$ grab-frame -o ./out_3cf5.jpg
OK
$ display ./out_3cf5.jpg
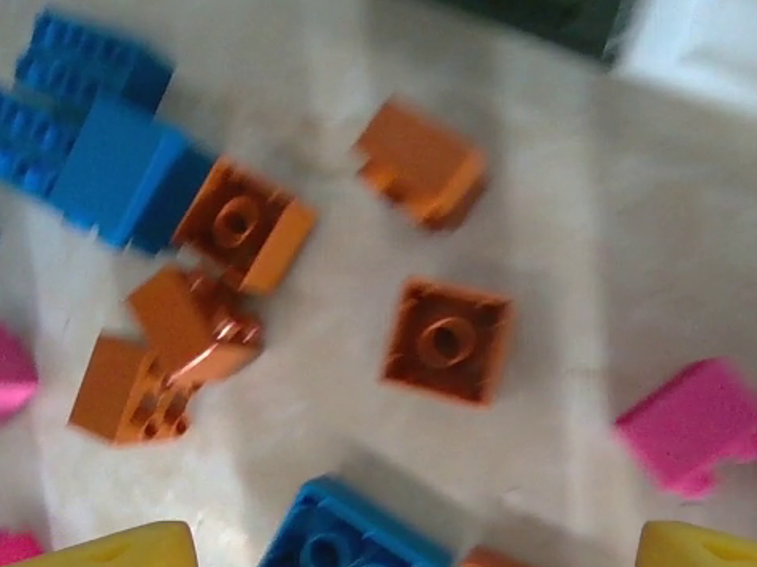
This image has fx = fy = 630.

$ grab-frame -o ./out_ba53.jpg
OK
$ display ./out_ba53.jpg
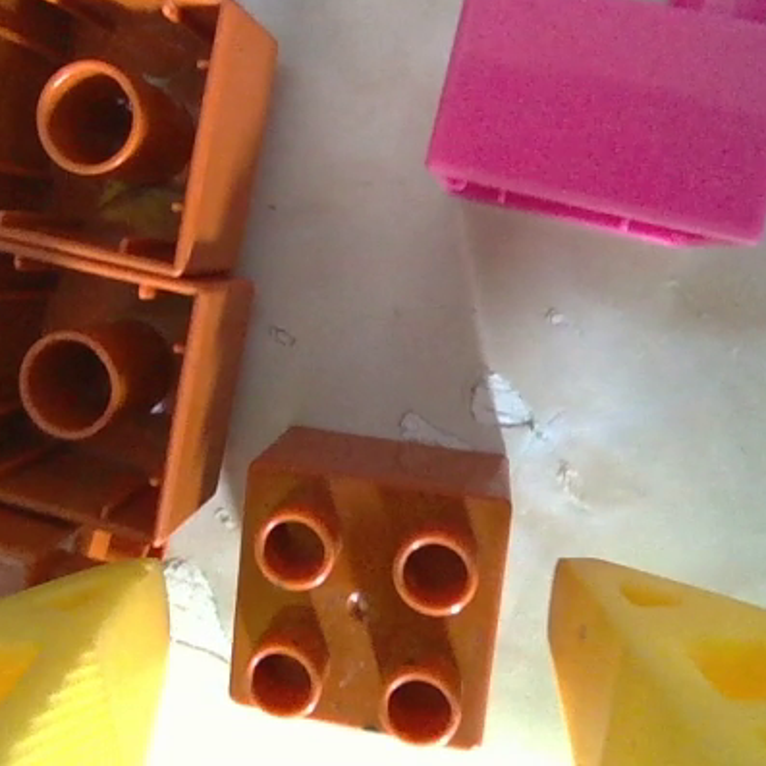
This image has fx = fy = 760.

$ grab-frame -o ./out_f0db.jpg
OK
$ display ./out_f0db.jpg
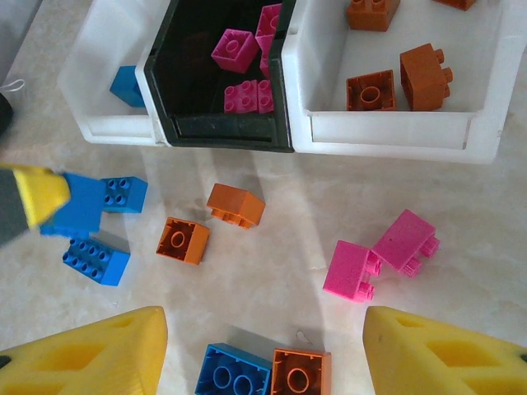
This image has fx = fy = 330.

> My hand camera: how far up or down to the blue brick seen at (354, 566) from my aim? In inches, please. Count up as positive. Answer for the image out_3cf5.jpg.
-2.8
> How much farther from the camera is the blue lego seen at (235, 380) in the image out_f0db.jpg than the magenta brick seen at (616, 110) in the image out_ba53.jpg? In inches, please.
5.3
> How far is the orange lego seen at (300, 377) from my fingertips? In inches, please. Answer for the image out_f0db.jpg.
4.9
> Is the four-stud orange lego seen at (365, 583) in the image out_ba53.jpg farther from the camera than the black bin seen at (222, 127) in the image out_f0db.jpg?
No
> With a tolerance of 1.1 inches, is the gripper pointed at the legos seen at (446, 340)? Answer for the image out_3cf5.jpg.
Yes
